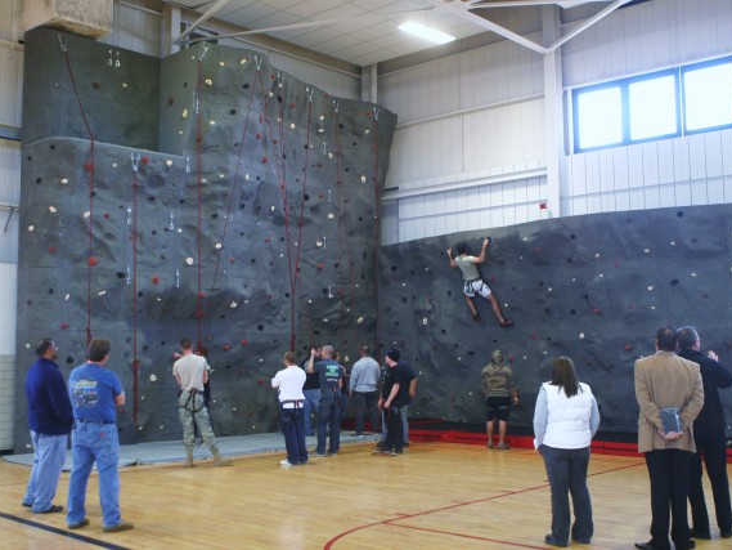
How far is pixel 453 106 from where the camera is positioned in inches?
649

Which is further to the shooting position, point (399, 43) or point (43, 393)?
point (399, 43)

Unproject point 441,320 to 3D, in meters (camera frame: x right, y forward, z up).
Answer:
(1.38, 14.72, -0.82)

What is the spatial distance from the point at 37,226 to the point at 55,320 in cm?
140

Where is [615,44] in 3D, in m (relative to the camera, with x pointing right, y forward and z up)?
(4.42, 14.34, 4.07)

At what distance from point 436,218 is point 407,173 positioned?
136 cm

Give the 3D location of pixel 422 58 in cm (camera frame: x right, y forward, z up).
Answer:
(119, 1695, 453)

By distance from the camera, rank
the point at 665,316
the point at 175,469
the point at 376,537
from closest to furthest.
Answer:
the point at 376,537 < the point at 175,469 < the point at 665,316

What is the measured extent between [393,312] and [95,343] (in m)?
9.49

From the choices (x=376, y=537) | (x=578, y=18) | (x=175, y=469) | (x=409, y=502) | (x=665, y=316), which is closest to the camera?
(x=376, y=537)

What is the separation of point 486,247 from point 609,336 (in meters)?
2.67

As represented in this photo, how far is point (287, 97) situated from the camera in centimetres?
1456

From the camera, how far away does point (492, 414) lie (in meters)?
13.0

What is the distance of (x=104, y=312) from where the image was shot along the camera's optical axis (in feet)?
39.3

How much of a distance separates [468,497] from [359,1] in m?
9.27

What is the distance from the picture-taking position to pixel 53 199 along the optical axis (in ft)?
38.1

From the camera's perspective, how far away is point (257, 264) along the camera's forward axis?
45.4 ft

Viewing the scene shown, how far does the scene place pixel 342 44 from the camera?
16152 millimetres

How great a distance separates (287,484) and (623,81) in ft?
30.8

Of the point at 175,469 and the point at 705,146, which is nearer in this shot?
the point at 175,469

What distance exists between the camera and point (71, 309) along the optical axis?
11.6 meters

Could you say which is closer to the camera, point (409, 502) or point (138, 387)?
point (409, 502)

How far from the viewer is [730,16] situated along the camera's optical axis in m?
13.1
